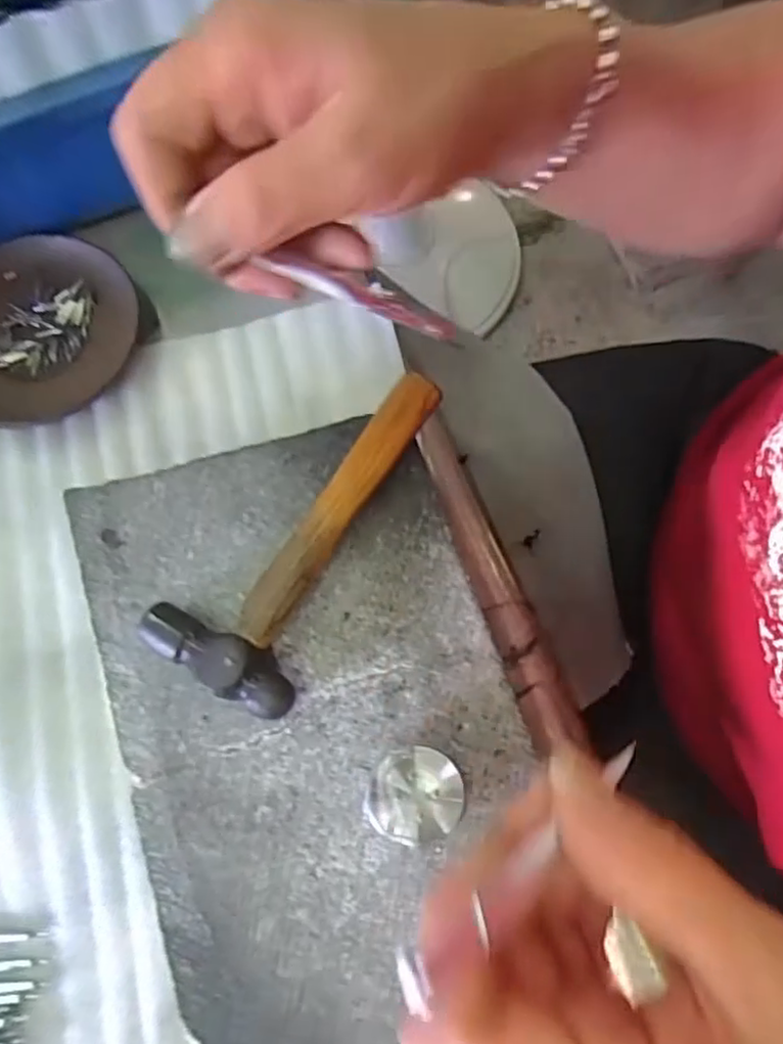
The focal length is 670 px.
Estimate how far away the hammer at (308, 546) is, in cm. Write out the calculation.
Edges: (154, 650), (439, 392)
Physical size across the line of sight ~ 15.5 cm
Size in the image = sqrt((439 - 154)**2 + (650 - 392)**2) = 384 px
Depth = focal length * physical size / size in the image = 670 * 15.5 / 384 = 27.0 cm
